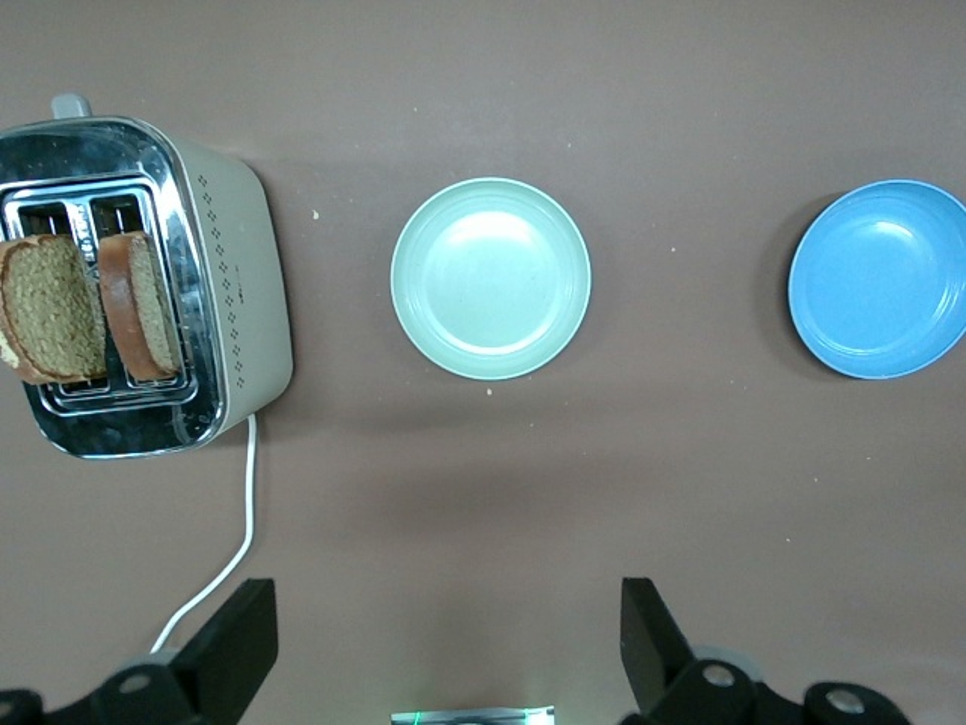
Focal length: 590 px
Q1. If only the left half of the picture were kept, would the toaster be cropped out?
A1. no

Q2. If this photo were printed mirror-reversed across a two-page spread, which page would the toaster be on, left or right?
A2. right

